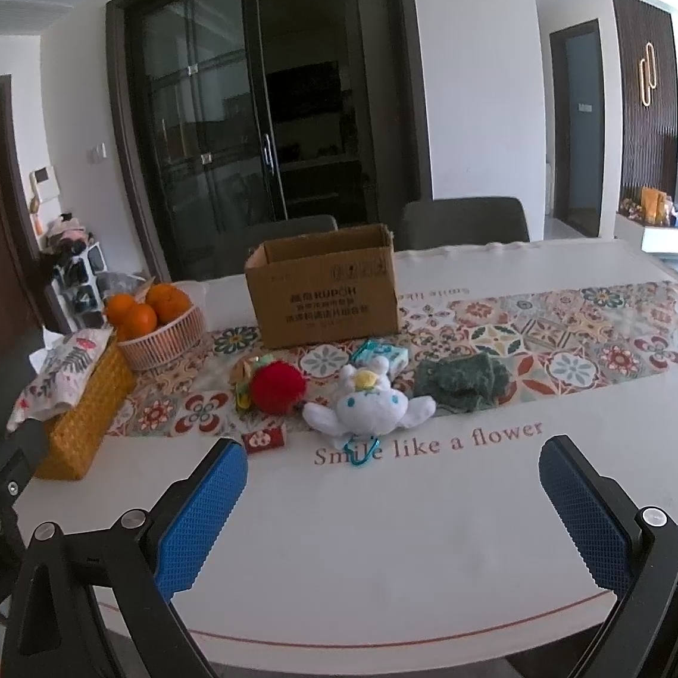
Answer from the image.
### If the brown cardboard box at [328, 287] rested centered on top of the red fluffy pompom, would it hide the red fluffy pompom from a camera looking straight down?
Yes

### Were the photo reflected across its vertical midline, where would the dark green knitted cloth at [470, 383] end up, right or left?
Left

